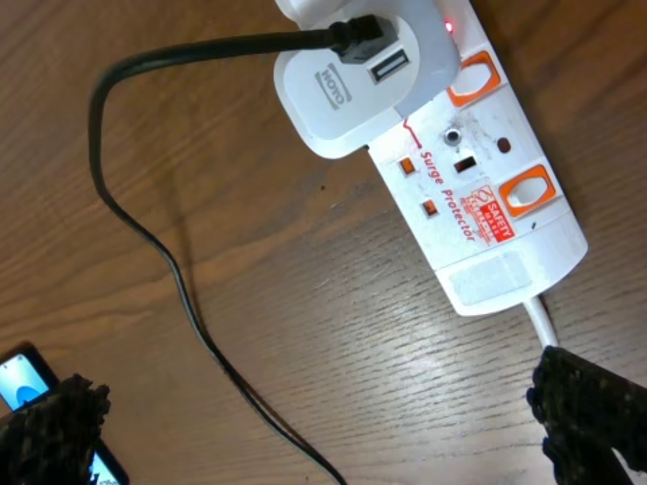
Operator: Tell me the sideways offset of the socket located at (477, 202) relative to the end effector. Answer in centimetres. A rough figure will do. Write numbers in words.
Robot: Right: eight centimetres.
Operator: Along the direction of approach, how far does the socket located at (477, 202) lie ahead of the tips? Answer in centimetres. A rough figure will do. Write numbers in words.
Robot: Twelve centimetres.
